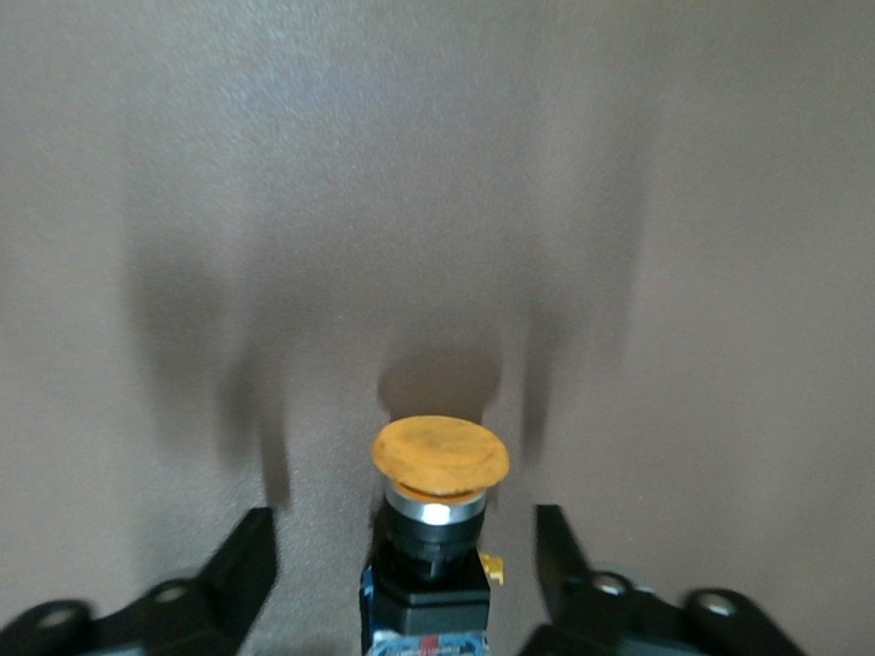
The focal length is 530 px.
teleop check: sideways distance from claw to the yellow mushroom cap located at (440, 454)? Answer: 0.01m right
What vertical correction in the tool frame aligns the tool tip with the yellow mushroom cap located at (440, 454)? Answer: 0.03m up
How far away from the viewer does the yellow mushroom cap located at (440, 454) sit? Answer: 0.14m
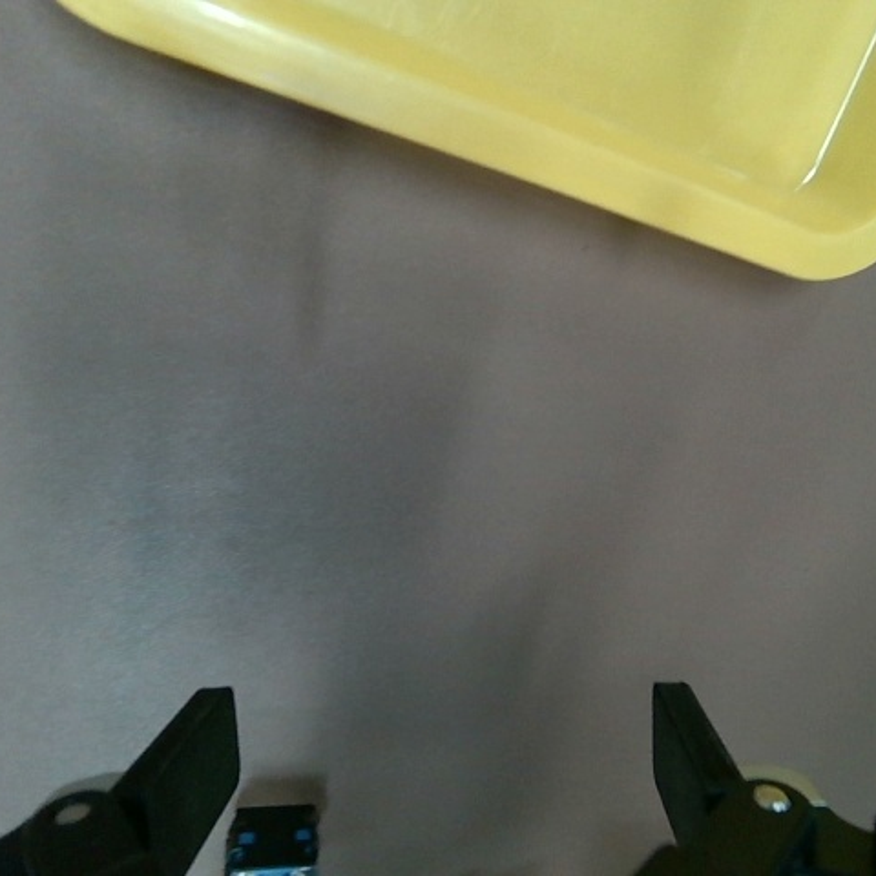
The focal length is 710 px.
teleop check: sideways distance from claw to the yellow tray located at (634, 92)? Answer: 0.05m right
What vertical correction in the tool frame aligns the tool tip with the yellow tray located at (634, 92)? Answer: 0.16m up
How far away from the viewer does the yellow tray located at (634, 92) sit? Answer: 0.21m
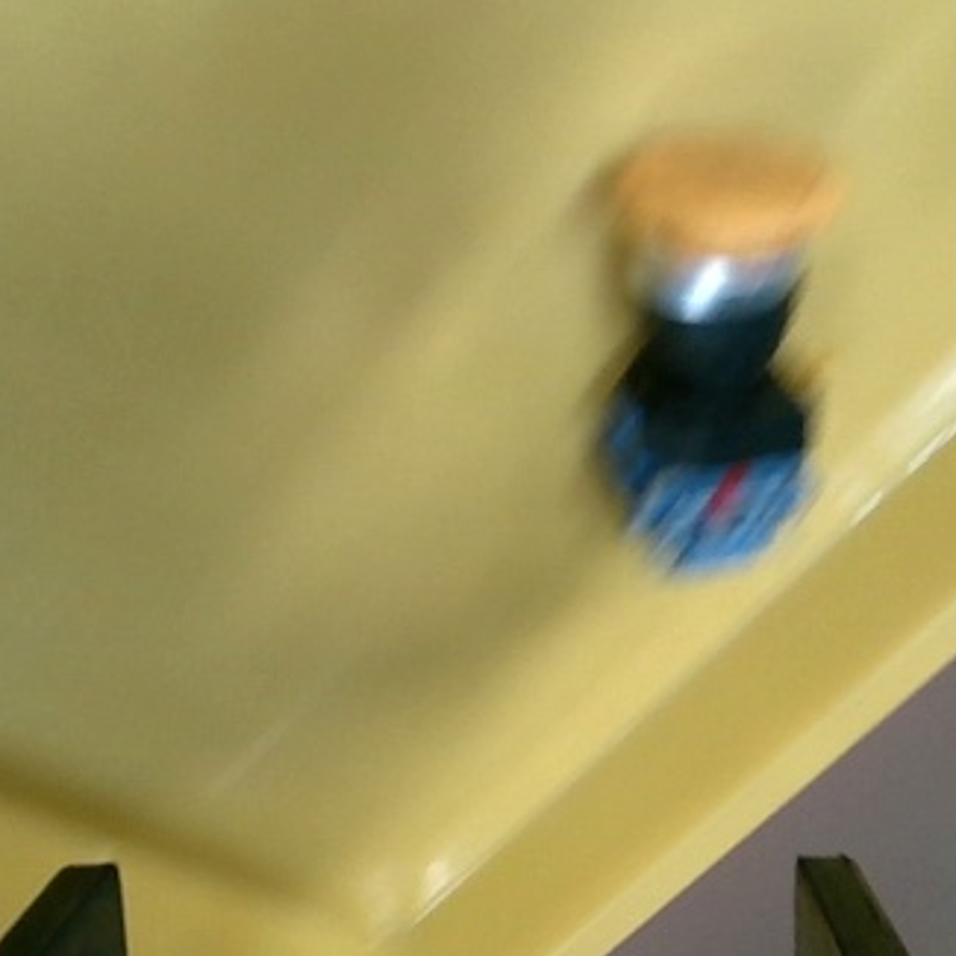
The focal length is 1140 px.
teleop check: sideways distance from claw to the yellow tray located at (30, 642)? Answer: 0.09m left
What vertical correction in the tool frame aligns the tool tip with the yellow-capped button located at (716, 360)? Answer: 0.07m up
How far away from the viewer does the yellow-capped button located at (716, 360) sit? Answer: 0.20m
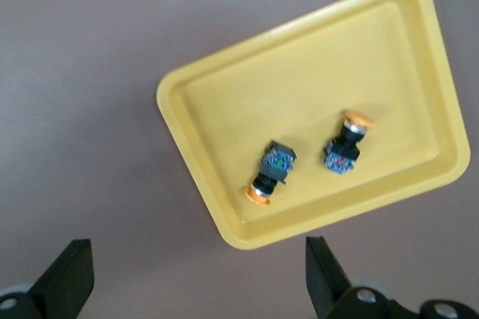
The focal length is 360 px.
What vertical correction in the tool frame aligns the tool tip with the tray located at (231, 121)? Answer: 0.01m up
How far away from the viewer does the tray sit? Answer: 0.47m
